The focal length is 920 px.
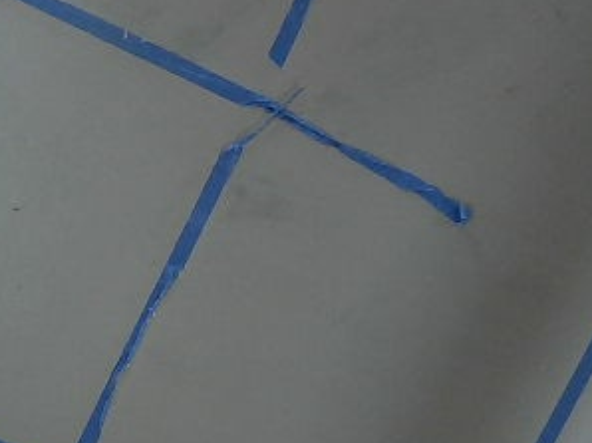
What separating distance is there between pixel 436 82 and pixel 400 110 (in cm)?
2.5

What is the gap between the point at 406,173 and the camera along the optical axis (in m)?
0.520

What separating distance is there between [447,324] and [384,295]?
41mm

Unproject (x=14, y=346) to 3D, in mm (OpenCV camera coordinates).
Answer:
(-158, 71, 513)

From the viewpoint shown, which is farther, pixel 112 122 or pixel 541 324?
pixel 541 324

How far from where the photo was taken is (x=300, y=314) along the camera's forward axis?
53.0 cm

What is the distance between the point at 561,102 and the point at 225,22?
0.190m

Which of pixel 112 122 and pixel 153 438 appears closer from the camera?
pixel 112 122

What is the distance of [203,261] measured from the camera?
0.516m

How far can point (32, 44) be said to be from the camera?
0.481 m

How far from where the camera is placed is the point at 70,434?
527mm

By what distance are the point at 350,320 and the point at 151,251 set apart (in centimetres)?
11.9

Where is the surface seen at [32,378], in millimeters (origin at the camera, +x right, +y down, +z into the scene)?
(-149, 89, 518)

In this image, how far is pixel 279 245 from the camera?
52.0 cm

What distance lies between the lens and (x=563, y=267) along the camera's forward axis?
21.34 inches

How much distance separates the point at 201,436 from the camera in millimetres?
537

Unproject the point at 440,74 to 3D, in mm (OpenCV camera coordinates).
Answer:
(78, -81, 512)

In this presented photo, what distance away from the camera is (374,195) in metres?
0.521

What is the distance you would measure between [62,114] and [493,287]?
26.0cm

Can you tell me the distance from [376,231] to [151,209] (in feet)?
0.413

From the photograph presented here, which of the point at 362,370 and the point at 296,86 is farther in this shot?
the point at 362,370
